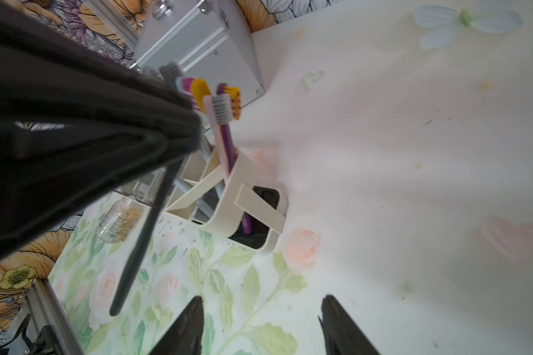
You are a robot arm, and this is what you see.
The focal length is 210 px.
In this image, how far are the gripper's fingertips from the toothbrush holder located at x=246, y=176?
12.8 cm

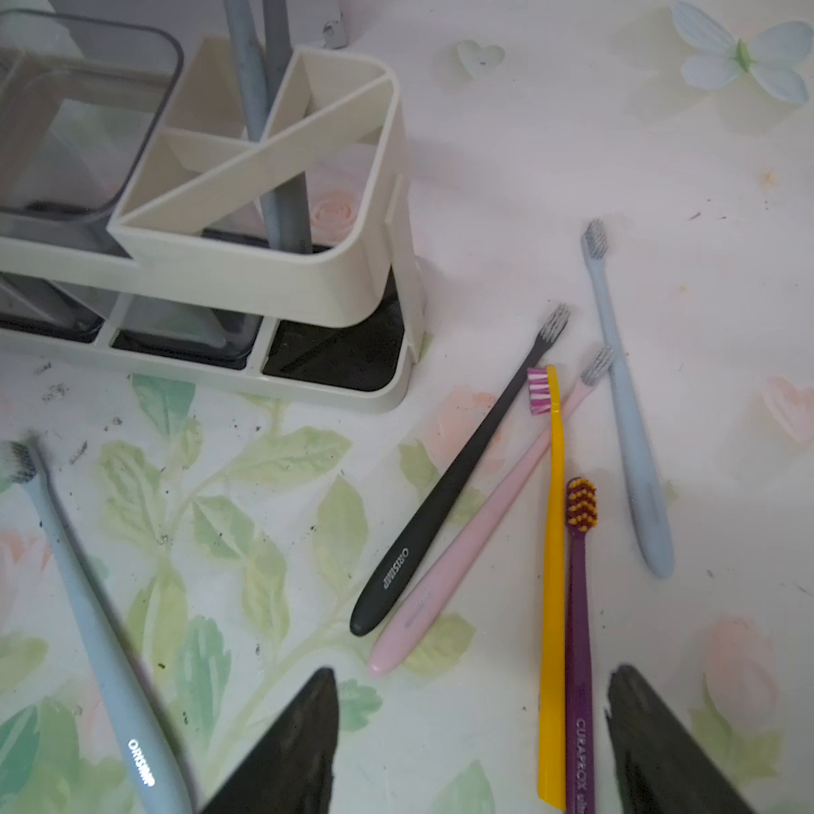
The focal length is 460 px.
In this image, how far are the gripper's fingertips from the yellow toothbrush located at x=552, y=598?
11.7 cm

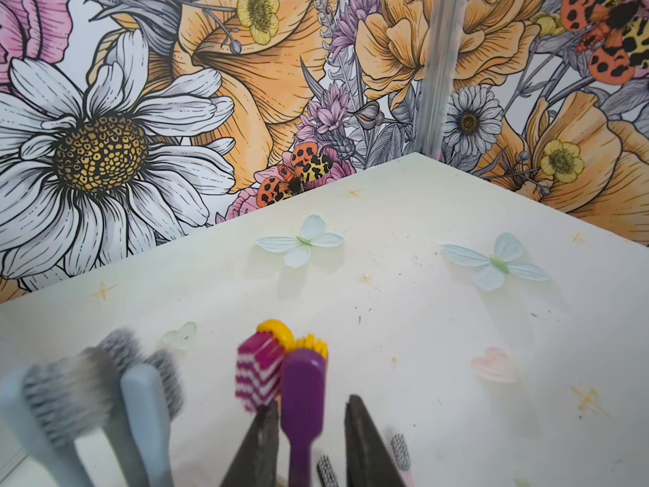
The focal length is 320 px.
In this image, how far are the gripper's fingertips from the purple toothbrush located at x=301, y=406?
1.2 cm

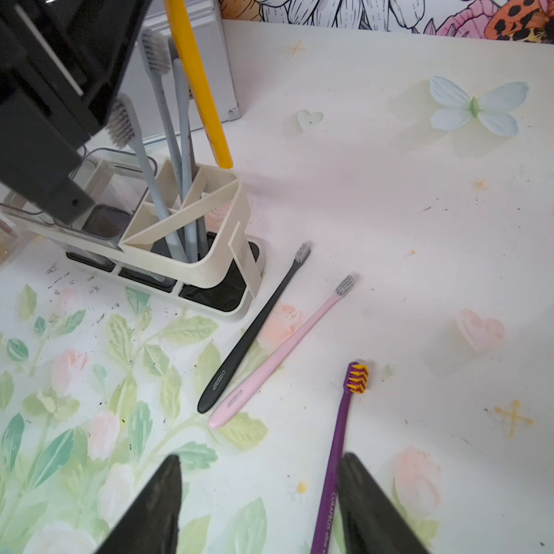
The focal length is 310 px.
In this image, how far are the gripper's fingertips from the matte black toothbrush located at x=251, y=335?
20.5 cm

